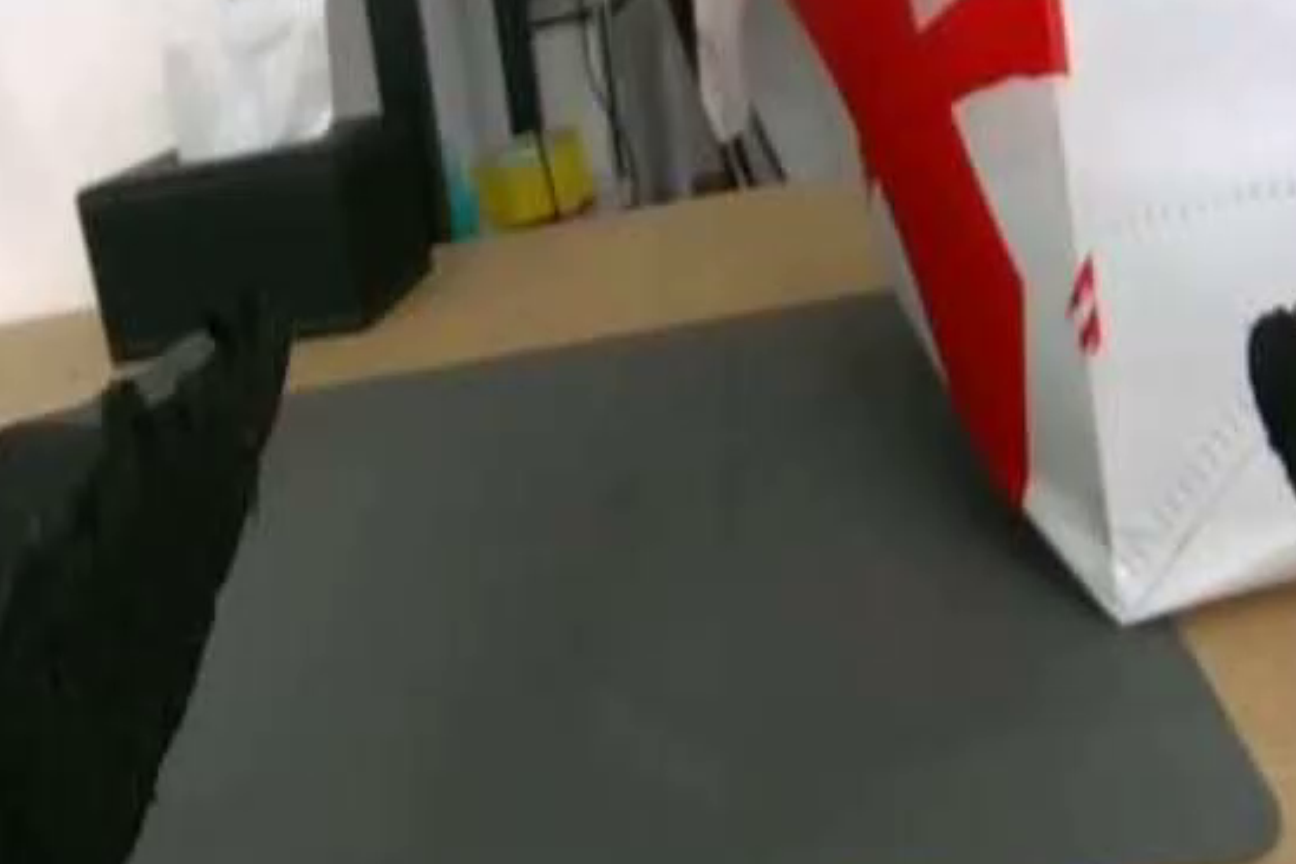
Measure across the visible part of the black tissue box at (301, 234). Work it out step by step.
True span: about 23.6 cm
Opposite edges: (93, 274), (429, 210)
Apparent span = sqrt((429 - 93)^2 + (274 - 210)^2) = 342 px
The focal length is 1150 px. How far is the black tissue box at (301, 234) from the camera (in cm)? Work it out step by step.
Depth = focal length * true span / apparent span = 1150 * 23.6 / 342 = 79.4 cm
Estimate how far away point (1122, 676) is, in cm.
35.3
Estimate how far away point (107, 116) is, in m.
0.952
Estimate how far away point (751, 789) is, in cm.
34.1
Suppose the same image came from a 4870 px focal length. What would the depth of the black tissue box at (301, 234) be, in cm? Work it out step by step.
Depth = focal length * true span / apparent span = 4870 * 23.6 / 342 = 336.1 cm
